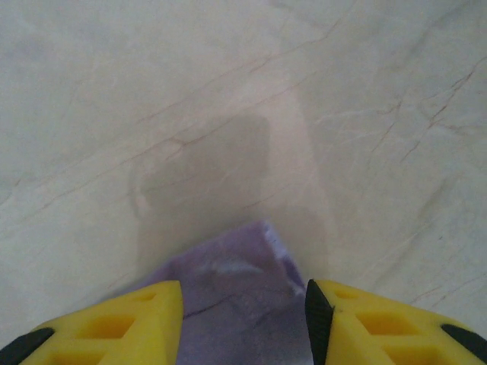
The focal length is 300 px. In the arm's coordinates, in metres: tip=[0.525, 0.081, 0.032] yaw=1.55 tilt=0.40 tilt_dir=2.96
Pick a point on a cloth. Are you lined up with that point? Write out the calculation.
Cloth: at (242, 285)
Going straight down, the gripper lands at: (242, 282)
Offset right in the picture ≈ 0.000 m
Offset up in the picture ≈ -0.001 m
Picture right, in the arm's axes = (cos(yaw), sin(yaw)) = (cos(1.55), sin(1.55)) = (0.021, 1.000)
Picture up, in the arm's axes = (-sin(yaw), cos(yaw)) = (-1.000, 0.021)
Move = offset right × picture right + offset up × picture up = 0.000 × (0.021, 1.000) + (-0.001) × (-1.000, 0.021) = (0.001, 0.000) m
New position = tip + move = (0.525, 0.081) + (0.001, 0.000) = (0.526, 0.081) m
Length of the move = √(0.001² + 0.000²) = 0.001 m
Lined up (within 0.02 m)? 0.001 < 0.02, so yes
